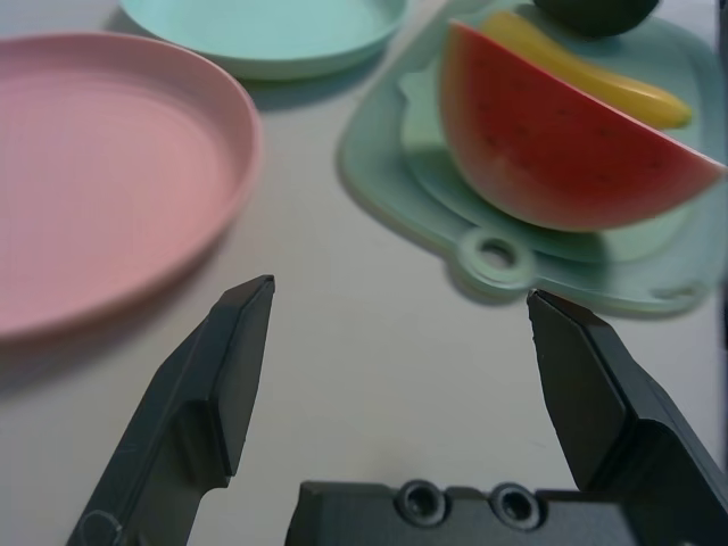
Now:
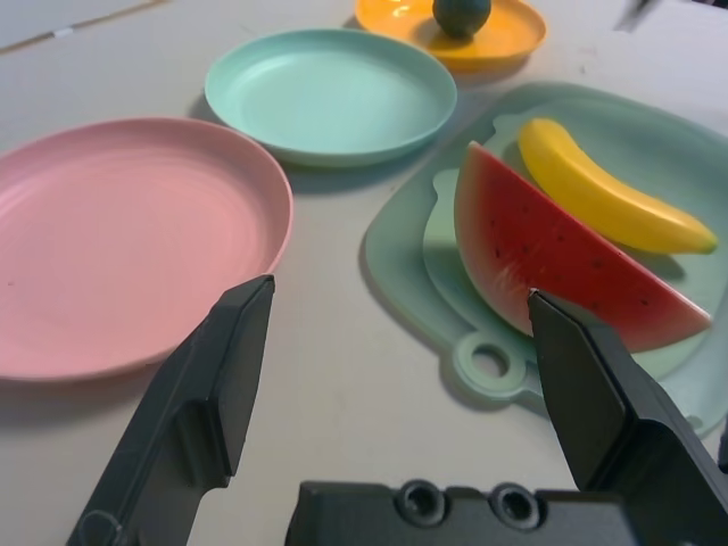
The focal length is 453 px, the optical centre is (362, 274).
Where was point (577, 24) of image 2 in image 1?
out of view
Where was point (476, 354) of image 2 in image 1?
[481, 250]
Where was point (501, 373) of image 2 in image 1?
[509, 264]
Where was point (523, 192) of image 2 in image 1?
[515, 69]
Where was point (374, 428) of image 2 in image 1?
[393, 337]
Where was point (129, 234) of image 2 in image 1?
[68, 173]
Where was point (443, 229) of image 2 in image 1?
[423, 132]
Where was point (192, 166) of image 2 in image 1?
[127, 91]
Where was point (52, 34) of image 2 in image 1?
out of view
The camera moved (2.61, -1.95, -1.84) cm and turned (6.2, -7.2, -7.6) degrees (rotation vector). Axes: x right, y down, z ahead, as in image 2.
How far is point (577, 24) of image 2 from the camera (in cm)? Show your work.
Same point in image 1: out of view, so can't triangulate
Estimated depth: about 53.1 cm
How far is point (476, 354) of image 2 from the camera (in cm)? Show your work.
Same point in image 1: (481, 250)
Lens distortion: small
Corrected for the turn = (481, 250) rotated by (-6.2, 7.2, 7.6) degrees = (543, 320)
Disparity in x = 543 - 476 = 67 px
Pixels from centre = 543 - 362 = 181 px
Depth = (focal length * move right - pixels from centre * move ahead) / disparity = (453 * 2.61 - 181 * (-1.84)) / 67 = (1182.33 - (-333.04)) / 67 = 1515.37 / 67 = 22.6 cm
